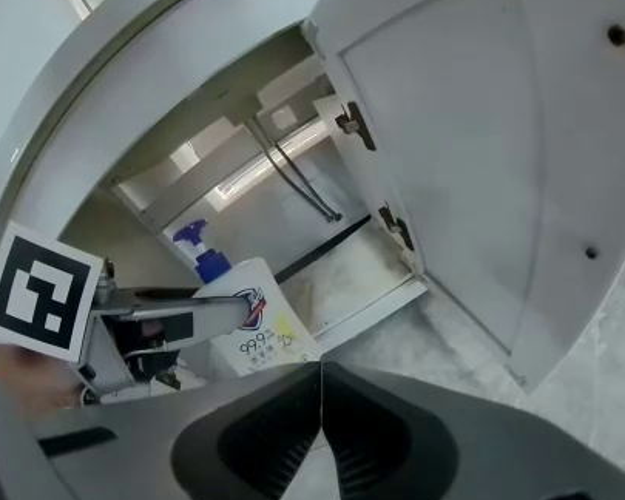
<question>How far back from the spot at pixel [219, 408] is the bottle at [273, 317] along the optical axis?
[A] 18mm [B] 160mm [C] 37mm [D] 77mm</question>
<answer>B</answer>
<question>What is the direct line distance between the spot at pixel [423, 144] and the spot at pixel [219, 408]?
[A] 217mm [B] 47mm [C] 130mm [D] 78mm</question>
<answer>A</answer>
<question>Compute the depth of the spot at pixel [318, 300] in camera coordinates.
[A] 1667mm [B] 2927mm [C] 950mm [D] 541mm</question>
<answer>D</answer>
<question>Out of the spot at pixel [341, 337] and the spot at pixel [244, 341], which one is the farther away?
[A] the spot at pixel [341, 337] [B] the spot at pixel [244, 341]</question>
<answer>A</answer>
<question>Compute the depth of the spot at pixel [252, 60] in camera coordinates.
[A] 51mm [B] 508mm [C] 236mm [D] 110mm</question>
<answer>C</answer>
<question>Depth check: which is nearer the camera, the spot at pixel [482, 283] or the spot at pixel [423, 144]?
[A] the spot at pixel [423, 144] [B] the spot at pixel [482, 283]</question>
<answer>A</answer>
<question>How far does the bottle at [273, 317] sit from the spot at pixel [341, 337]?
[A] 920mm [B] 529mm [C] 1600mm [D] 304mm</question>
<answer>D</answer>
<question>What's the distance between the spot at pixel [252, 60] and the spot at pixel [244, 341]?
[A] 162mm [B] 82mm [C] 320mm</question>
<answer>C</answer>
